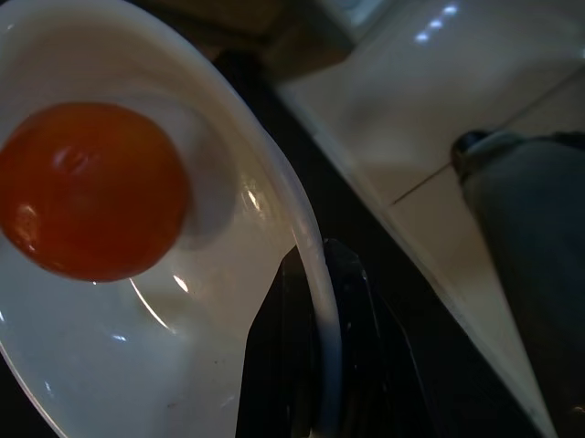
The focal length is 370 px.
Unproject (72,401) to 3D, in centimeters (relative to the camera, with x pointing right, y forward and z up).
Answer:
(-8.8, 14.6, -7.3)

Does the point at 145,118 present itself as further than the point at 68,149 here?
Yes

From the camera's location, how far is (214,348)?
0.457ft

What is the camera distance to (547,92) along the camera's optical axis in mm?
532

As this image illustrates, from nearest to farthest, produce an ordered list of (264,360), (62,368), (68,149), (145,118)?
1. (264,360)
2. (68,149)
3. (145,118)
4. (62,368)

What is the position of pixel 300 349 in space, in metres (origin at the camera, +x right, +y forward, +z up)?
(0.001, 0.068, -0.024)

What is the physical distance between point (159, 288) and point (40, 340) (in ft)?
0.17

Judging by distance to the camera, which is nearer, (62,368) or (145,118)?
(145,118)

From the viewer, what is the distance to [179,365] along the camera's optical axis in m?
0.14

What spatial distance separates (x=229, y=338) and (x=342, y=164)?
55.2 cm

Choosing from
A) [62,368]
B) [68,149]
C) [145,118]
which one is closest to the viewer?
[68,149]

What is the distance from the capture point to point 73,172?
0.09 metres

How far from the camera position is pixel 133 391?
0.485ft

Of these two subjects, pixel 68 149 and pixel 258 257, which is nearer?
pixel 68 149

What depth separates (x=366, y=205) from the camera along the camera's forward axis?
2.170 feet

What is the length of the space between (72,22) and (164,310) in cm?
10.7

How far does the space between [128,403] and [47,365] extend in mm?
37

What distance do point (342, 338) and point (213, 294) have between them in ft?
0.26

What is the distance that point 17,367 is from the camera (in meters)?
0.15

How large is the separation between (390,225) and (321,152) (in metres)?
0.18

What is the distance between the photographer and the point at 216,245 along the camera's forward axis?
5.05 inches

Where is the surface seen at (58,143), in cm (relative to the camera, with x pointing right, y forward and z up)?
(-5.8, 9.0, 1.8)

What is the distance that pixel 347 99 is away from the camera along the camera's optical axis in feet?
2.07
